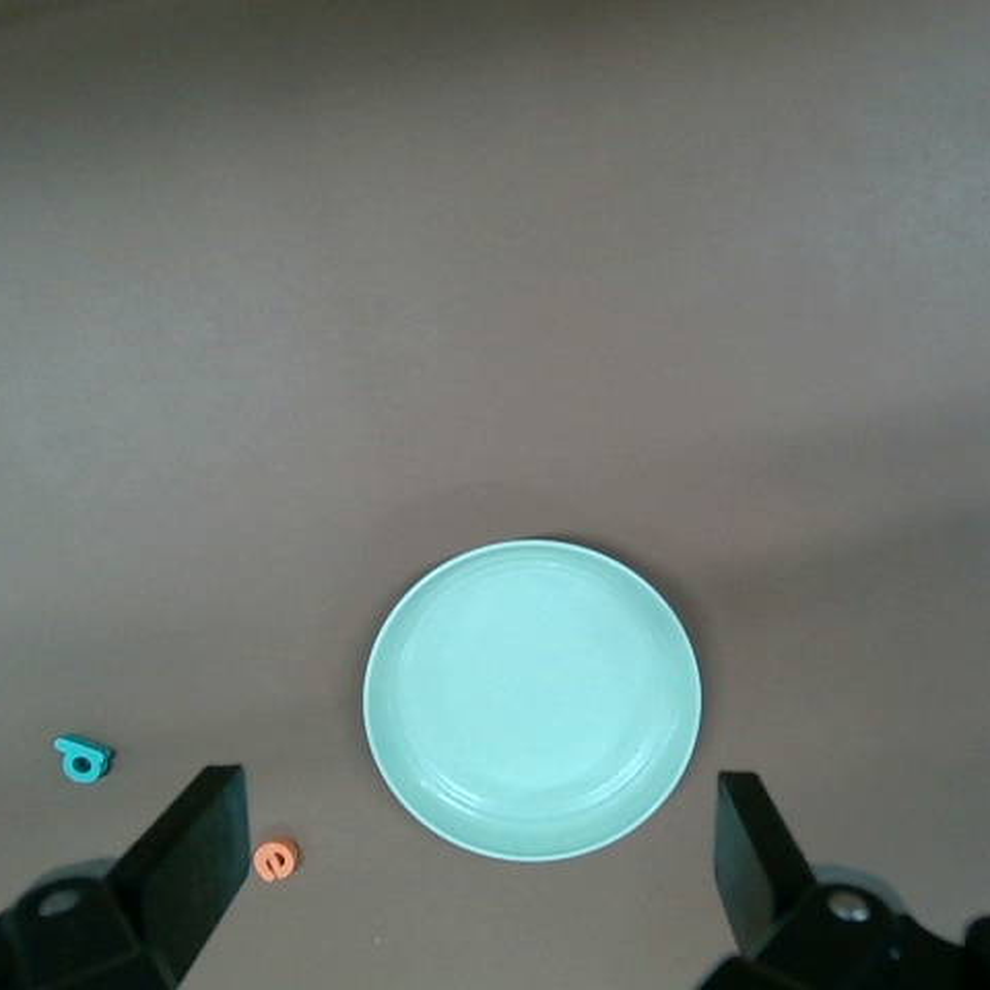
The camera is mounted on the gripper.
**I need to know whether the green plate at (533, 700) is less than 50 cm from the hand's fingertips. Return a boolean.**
True

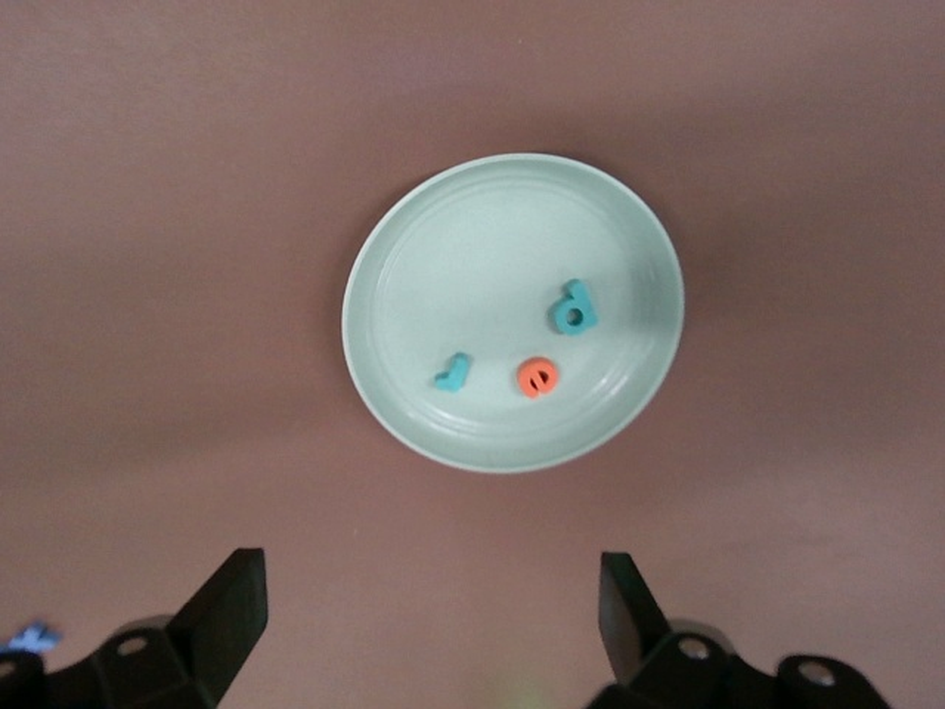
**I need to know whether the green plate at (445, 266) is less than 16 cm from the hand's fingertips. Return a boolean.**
False

